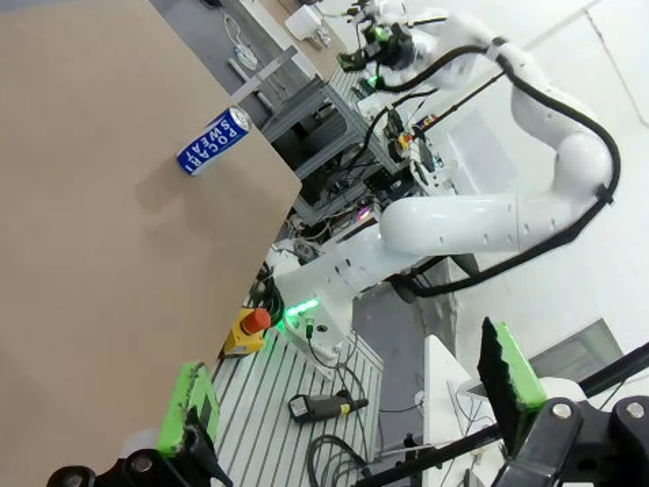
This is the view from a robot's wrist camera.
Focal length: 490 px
- In this picture, how far from the camera is the spot at (106,340)?
- roughly 50.4cm
- What's the depth of the spot at (407,374) in this frame?
- roughly 304.8cm
- dist the spot at (170,314) to the spot at (109,280)?
- roughly 9.5cm
- From the camera's viewpoint, is the spot at (527,150) closer in than the spot at (109,280)? Yes or no?
- no
- Which is the more faraway one, the spot at (170,314) or the spot at (440,68)?
- the spot at (440,68)
